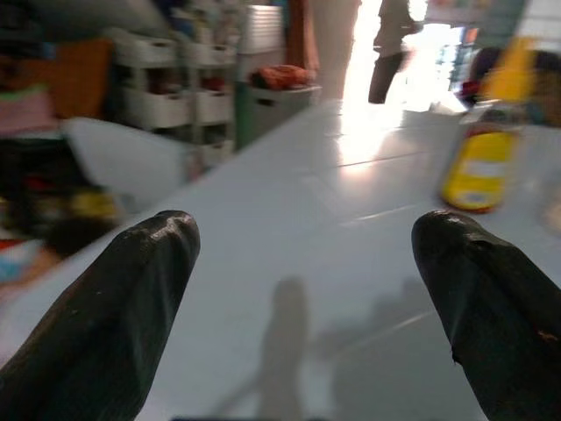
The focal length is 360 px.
Question: What is the depth value of the spot at pixel (x=473, y=344), in cm?
Answer: The spot at pixel (x=473, y=344) sits about 7.3 cm away.

Question: The yellow bottle near (x=480, y=149) is how far from the camera, in cm?
Answer: Roughly 30.9 cm.

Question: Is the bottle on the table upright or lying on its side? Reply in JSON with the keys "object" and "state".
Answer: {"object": "bottle", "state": "upright"}

Question: Is the distance from the camera to the spot at pixel (x=514, y=104) smaller than the distance from the camera to the spot at pixel (x=259, y=397)?
Answer: Nope.

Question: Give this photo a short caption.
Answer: Gripper reaching over a pale tabletop

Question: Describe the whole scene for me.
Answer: Two dark gripper fingers reach in from the lower corners over a pale, shiny table, with a blurry yellow bottle standing on the right. Behind the table on the left are a white chair and white storage racks in a cluttered room. Bright light comes in from the back and reflects off the tabletop.

